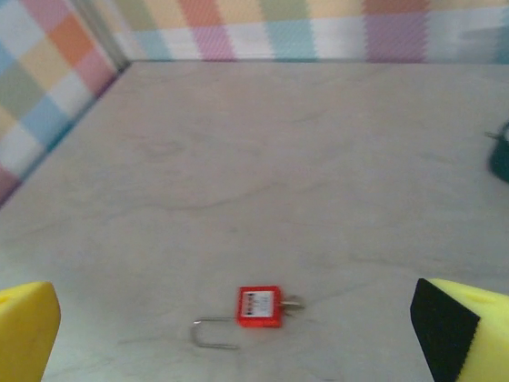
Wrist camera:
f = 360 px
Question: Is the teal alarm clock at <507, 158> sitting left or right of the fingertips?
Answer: right

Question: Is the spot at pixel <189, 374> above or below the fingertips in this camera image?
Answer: below

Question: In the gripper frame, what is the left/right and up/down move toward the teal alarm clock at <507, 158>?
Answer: right by 28.6 centimeters, down by 8.4 centimeters

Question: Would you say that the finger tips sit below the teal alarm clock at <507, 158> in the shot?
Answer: yes

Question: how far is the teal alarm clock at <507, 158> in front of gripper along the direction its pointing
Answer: 26.6 centimeters

